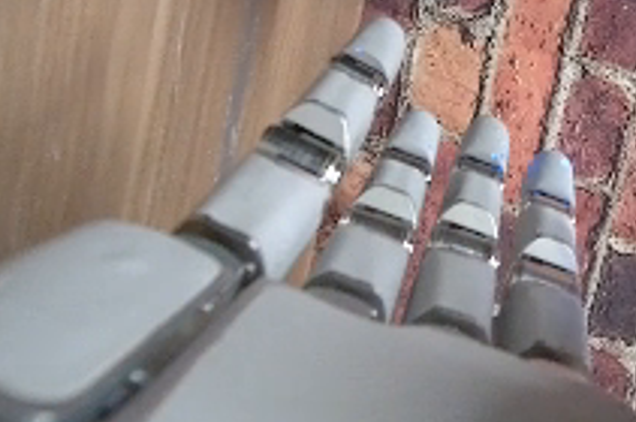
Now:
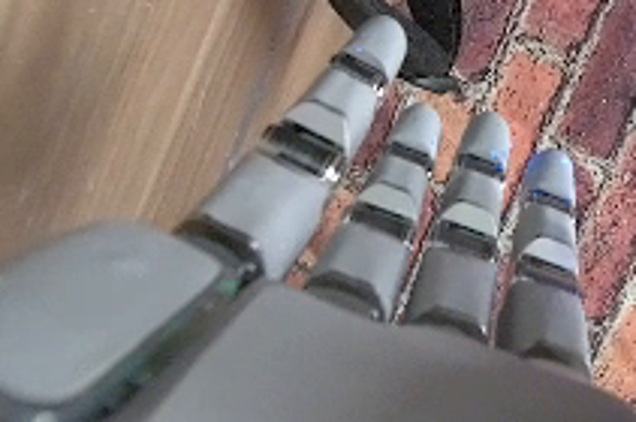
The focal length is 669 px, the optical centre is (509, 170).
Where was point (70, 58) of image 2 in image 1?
out of view
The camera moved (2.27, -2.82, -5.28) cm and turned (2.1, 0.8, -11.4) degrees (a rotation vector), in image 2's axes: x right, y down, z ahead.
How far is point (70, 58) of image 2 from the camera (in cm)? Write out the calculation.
In image 1: out of view, so can't triangulate
Depth by eye ≈ 20.2 cm
